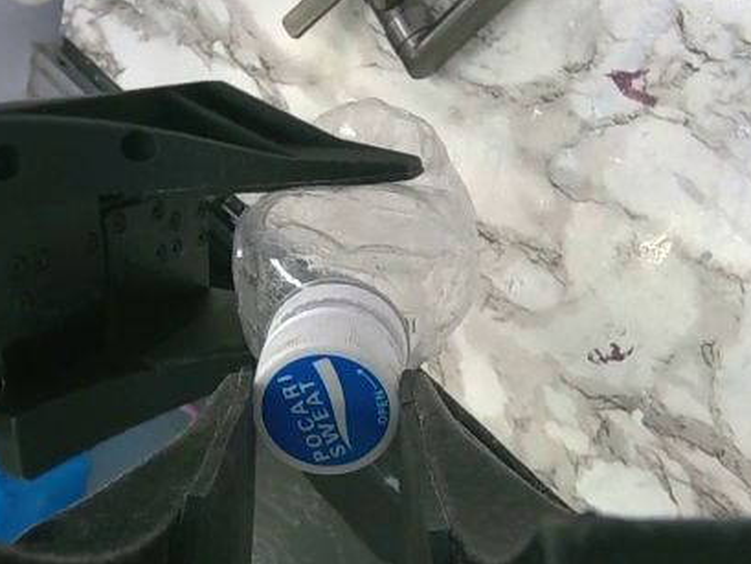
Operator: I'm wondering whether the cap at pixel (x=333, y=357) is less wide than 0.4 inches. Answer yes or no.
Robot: No.
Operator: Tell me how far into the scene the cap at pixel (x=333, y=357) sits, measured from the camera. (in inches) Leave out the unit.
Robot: 5.1
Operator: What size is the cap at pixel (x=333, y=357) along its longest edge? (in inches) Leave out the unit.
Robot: 1.6
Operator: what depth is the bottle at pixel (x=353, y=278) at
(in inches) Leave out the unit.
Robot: 6.5
